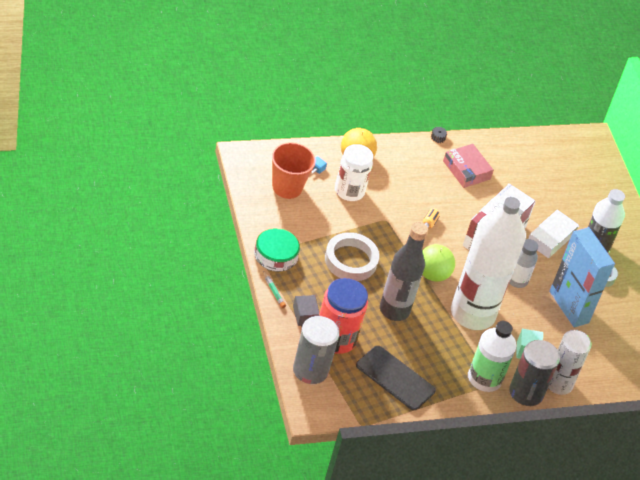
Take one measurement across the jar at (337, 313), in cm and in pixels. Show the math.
True size ≈ 7.7 cm
Endpoints: (321, 309), (362, 321)
Apparent size = √((362 - 321)² + (321 - 309)²) = 43 px
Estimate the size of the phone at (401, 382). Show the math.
True size ≈ 14.2 cm
Endpoints: (365, 354), (425, 400)
Apparent size = √((425 - 365)² + (400 - 354)²) = 76 px
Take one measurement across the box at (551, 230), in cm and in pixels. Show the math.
True size ≈ 5.9 cm
Endpoints: (544, 222), (563, 244)
Apparent size = √((563 - 544)² + (244 - 222)²) = 29 px
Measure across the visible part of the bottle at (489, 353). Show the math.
True size ≈ 6.3 cm
Endpoints: (477, 349), (510, 362)
Apparent size = √((510 - 477)² + (362 - 349)²) = 35 px
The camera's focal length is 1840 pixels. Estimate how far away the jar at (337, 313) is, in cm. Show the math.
Distance = focal length · true size / apparent size = 1840 · 7.7 / 43 = 329.5 cm
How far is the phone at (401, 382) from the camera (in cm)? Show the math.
Distance = focal length · true size / apparent size = 1840 · 14.2 / 76 = 343.8 cm
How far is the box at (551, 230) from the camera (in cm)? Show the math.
Distance = focal length · true size / apparent size = 1840 · 5.9 / 29 = 374.3 cm
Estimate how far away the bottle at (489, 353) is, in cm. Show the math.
Distance = focal length · true size / apparent size = 1840 · 6.3 / 35 = 331.2 cm
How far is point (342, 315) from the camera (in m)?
3.282
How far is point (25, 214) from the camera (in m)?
4.547
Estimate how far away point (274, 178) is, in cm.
357.7
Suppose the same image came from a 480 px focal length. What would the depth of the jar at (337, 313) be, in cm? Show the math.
Distance = focal length · true size / apparent size = 480 · 7.7 / 43 = 86.0 cm
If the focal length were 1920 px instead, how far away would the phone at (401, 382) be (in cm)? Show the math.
Distance = focal length · true size / apparent size = 1920 · 14.2 / 76 = 358.7 cm
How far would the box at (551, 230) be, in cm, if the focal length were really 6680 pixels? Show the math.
Distance = focal length · true size / apparent size = 6680 · 5.9 / 29 = 1359.0 cm
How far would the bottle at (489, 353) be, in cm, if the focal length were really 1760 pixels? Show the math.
Distance = focal length · true size / apparent size = 1760 · 6.3 / 35 = 316.8 cm
